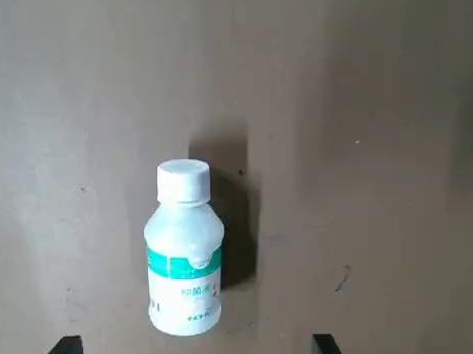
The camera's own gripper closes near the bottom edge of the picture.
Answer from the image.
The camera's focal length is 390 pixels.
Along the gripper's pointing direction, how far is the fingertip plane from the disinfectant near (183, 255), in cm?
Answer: 6.3
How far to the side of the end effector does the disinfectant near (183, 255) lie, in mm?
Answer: 13 to the left
